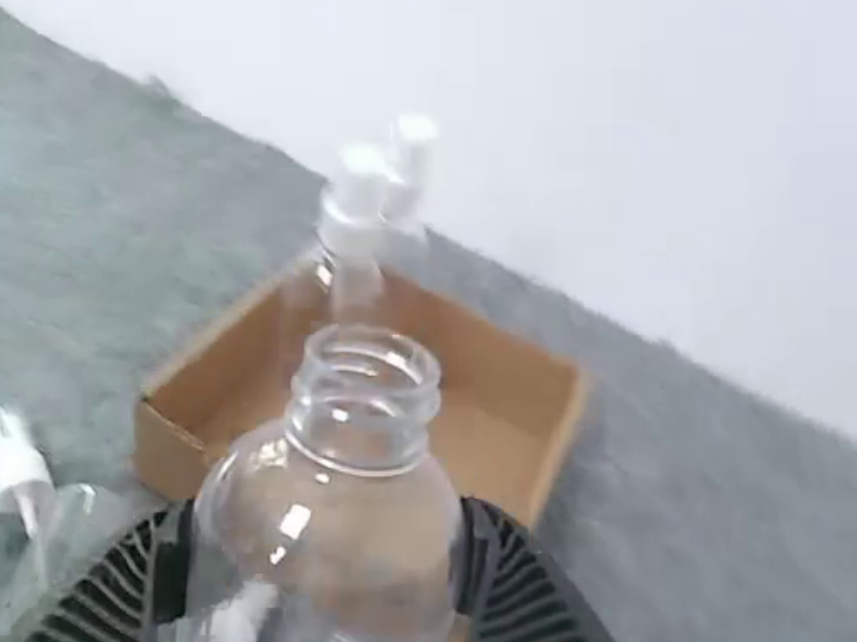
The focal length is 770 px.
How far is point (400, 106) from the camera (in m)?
0.504
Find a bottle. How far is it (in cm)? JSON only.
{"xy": [316, 622], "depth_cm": 11.3}
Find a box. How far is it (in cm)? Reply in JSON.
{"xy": [513, 396], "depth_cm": 39.1}
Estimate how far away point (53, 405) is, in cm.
34.5
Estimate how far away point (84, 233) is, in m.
0.437
